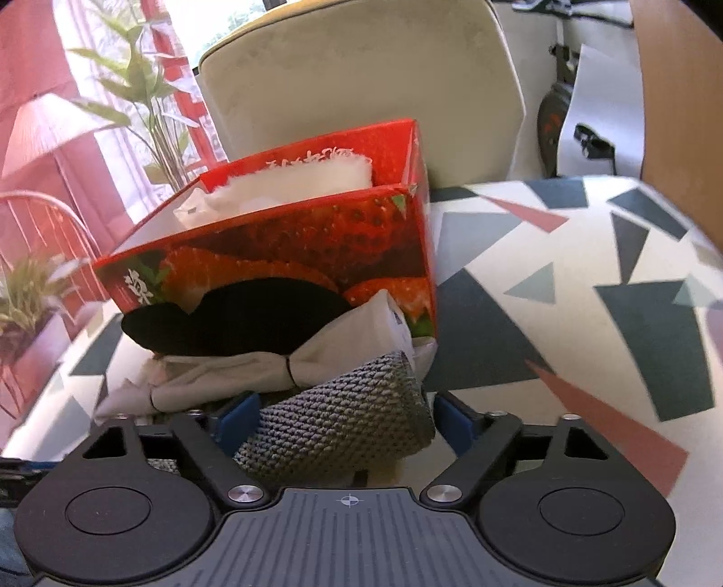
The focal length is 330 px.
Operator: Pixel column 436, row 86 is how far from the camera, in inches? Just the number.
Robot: 13.8
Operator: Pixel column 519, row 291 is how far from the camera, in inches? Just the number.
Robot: 10.5
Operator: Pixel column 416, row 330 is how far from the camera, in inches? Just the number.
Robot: 9.2
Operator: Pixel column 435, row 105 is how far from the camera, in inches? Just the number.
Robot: 14.8
